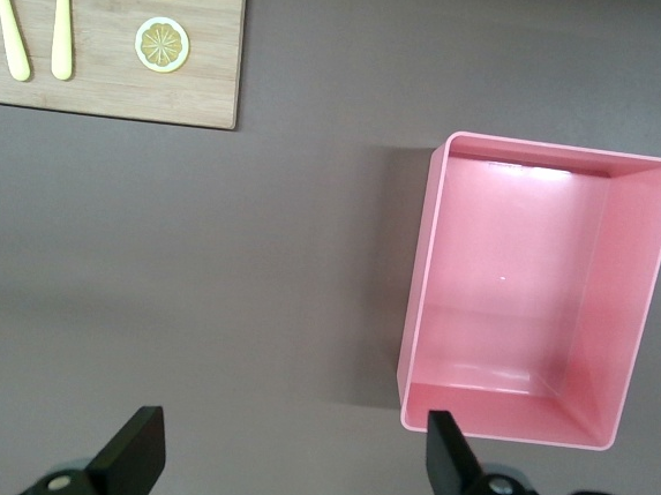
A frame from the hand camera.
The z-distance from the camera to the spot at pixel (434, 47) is 0.51 meters.
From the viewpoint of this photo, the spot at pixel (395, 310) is 0.56 meters away.
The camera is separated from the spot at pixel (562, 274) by 0.56 meters.
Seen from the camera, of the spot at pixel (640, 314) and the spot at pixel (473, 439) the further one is the spot at pixel (473, 439).
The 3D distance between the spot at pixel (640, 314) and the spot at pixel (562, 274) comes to 0.10 meters.
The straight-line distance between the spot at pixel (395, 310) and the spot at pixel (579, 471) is 0.35 meters.
